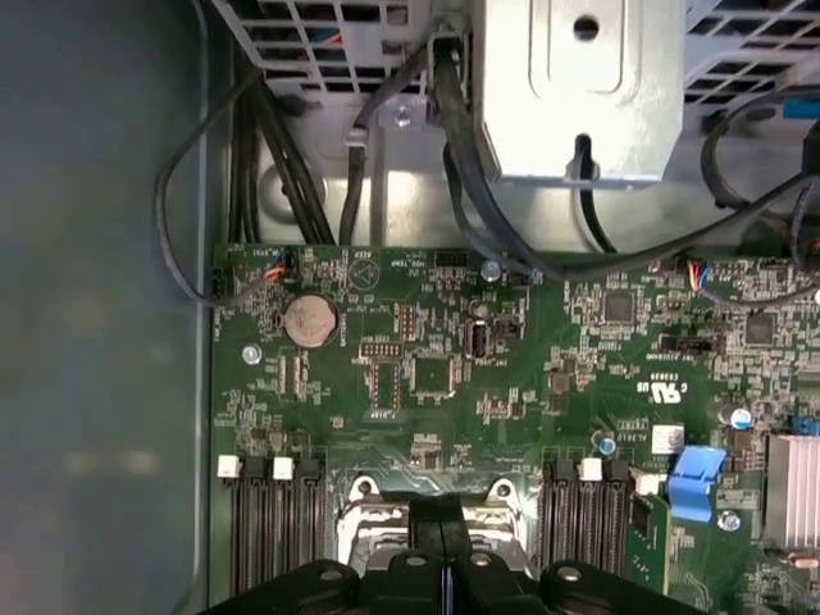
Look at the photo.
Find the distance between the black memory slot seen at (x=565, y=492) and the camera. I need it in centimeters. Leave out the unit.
20.1
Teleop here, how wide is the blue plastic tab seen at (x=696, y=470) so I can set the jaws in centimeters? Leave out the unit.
1.6
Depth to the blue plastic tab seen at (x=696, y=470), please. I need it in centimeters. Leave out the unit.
20.1
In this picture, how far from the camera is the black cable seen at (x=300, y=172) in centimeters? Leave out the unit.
20.9
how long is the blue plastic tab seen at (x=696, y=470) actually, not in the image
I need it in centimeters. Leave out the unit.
3.0
